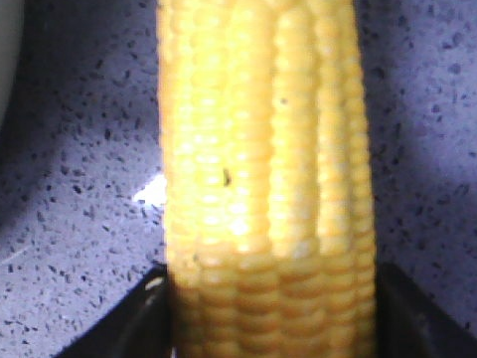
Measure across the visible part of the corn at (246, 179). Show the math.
Real span ≈ 4.0 cm
Edge pixels: (167, 183), (369, 174)
Span in pixels = √((369 − 167)² + (183 − 174)²) = 202 px
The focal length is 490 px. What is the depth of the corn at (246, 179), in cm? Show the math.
Distance = focal length × real span ÷ span in pixels = 490 × 4.0 ÷ 202 = 9.7 cm
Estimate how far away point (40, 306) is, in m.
0.15
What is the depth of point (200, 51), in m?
0.09
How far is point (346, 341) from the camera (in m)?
0.10
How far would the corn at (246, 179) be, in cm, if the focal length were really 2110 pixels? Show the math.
Distance = focal length × real span ÷ span in pixels = 2110 × 4.0 ÷ 202 = 41.8 cm
